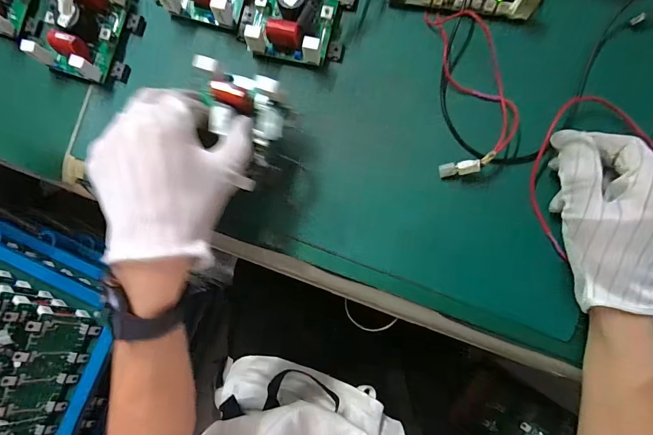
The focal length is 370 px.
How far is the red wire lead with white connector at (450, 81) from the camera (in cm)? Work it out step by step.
Edge pixels: (462, 10), (479, 173)
Physical span ≈ 14.1 cm
Span in the image = √((479 − 462)² + (173 − 10)²) = 164 px
Distance from the camera = focal length × physical span ÷ span in the image = 370 × 14.1 ÷ 164 = 31.8 cm
